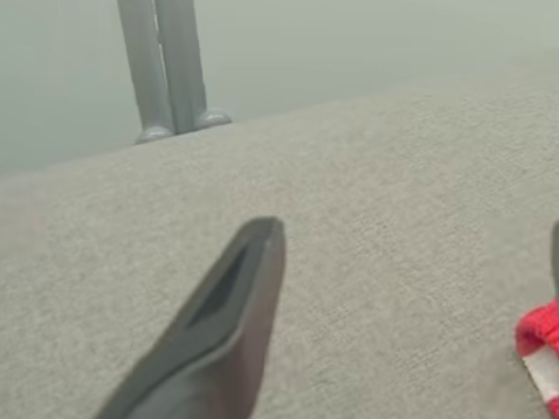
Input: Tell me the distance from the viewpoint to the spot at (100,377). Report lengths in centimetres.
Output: About 25.5 centimetres.
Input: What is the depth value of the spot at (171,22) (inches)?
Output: The depth is 27.7 inches.
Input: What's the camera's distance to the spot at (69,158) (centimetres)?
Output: 72.1 centimetres.
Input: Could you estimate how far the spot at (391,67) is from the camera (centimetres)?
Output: Depth: 84.2 centimetres.
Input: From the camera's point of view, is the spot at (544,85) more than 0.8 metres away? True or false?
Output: false
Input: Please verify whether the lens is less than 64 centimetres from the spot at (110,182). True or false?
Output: true
